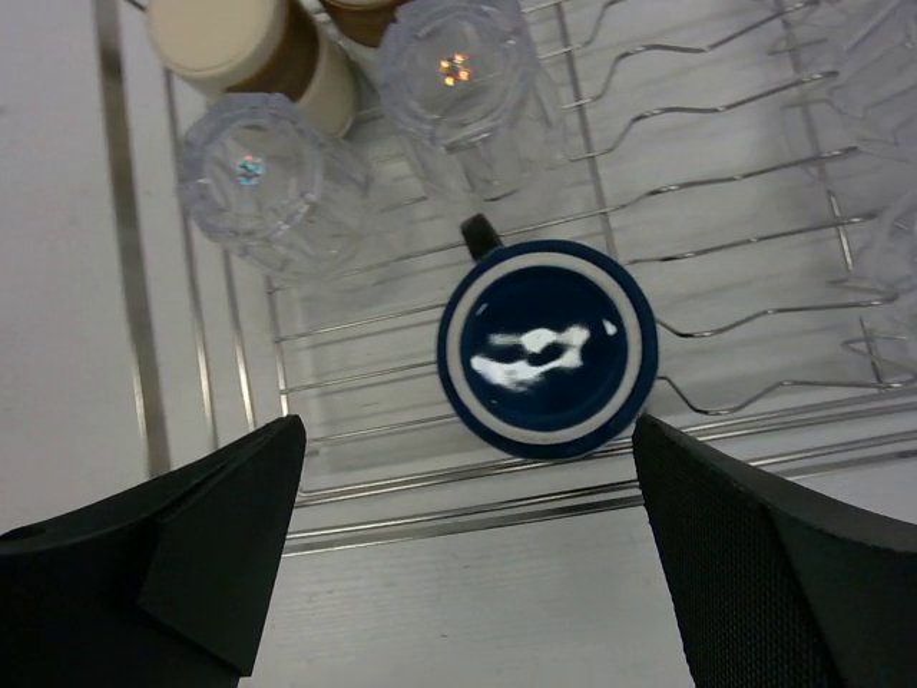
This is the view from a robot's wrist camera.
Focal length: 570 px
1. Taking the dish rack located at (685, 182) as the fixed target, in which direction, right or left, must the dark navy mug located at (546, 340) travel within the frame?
right
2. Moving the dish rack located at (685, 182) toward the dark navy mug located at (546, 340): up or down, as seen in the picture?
down
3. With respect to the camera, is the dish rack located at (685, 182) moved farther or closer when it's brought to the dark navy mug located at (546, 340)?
closer
